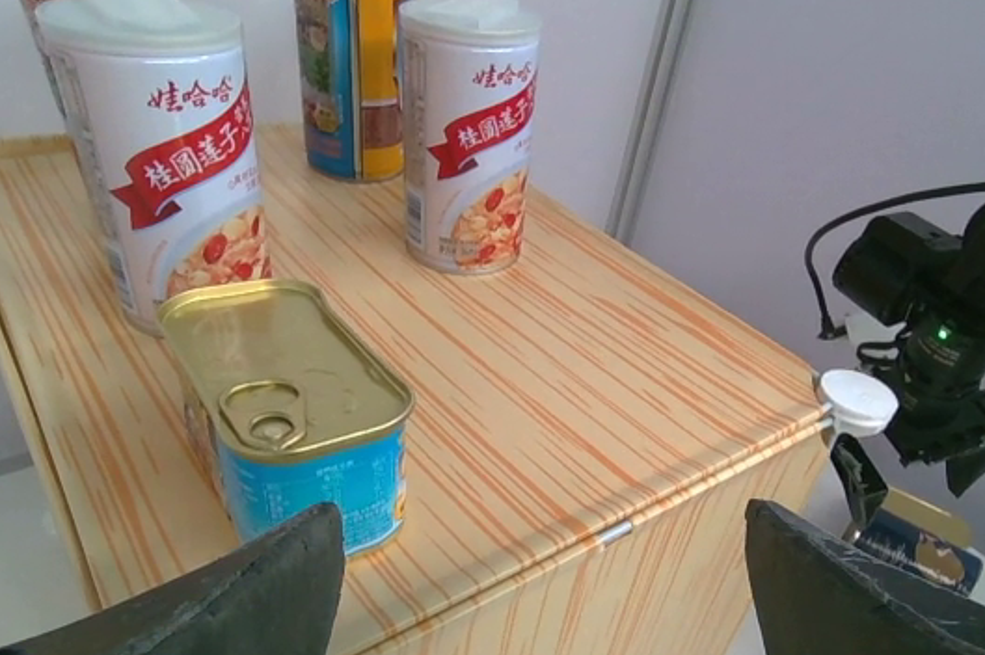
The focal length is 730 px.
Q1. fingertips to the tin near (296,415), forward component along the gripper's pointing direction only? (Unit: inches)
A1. Roughly 2.0 inches.

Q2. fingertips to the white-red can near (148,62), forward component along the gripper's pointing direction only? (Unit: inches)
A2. Roughly 6.8 inches.

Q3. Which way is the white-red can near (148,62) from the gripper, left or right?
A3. For the white-red can near (148,62), it's left.

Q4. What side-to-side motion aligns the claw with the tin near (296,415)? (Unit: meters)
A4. For the tin near (296,415): 0.069 meters left.

